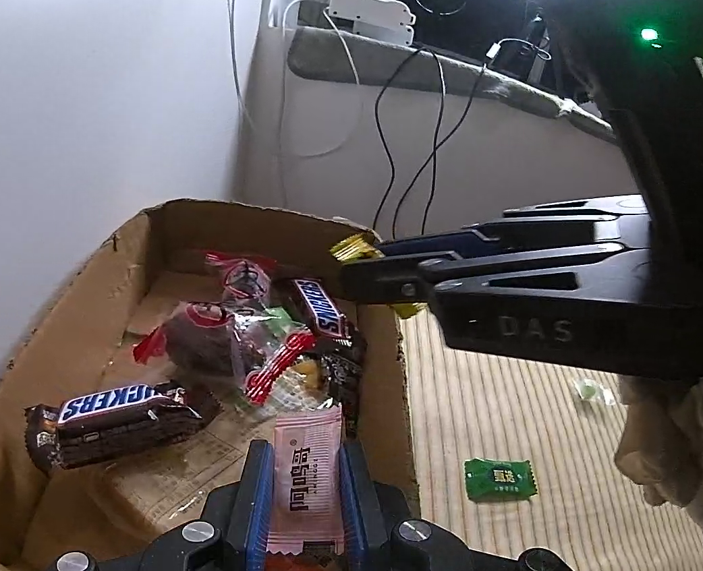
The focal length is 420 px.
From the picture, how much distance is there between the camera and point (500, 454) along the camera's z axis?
23.3cm

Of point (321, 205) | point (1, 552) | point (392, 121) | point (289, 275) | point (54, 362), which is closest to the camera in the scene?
point (1, 552)

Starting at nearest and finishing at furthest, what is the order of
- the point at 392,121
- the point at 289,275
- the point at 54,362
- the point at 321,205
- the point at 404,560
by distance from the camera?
the point at 404,560 < the point at 54,362 < the point at 289,275 < the point at 392,121 < the point at 321,205

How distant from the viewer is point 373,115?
58.8 cm

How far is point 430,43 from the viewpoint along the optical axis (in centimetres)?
169.4

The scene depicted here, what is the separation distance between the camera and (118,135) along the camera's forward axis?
0.24 m

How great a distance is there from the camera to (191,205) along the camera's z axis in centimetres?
28.0

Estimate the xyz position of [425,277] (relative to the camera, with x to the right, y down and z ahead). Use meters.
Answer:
(0.024, -0.003, 0.131)

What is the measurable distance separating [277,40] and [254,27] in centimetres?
4.6

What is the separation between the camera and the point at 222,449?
6.14 inches

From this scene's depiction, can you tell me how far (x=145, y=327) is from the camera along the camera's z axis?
244 mm

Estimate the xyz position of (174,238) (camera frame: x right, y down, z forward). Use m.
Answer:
(-0.132, -0.038, 0.293)

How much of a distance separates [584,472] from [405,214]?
0.51 meters

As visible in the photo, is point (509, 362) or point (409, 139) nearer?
point (509, 362)

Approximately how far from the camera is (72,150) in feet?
0.63

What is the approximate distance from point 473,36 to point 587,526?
6.587 feet

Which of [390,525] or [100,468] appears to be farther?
[100,468]

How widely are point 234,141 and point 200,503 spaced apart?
0.52 metres

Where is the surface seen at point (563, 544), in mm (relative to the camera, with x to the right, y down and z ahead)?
(130, 144, 186)

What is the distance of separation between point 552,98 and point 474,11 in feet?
4.77

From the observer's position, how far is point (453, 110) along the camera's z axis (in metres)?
0.57

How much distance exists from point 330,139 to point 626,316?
1.948 feet

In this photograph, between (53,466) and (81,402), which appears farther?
(81,402)
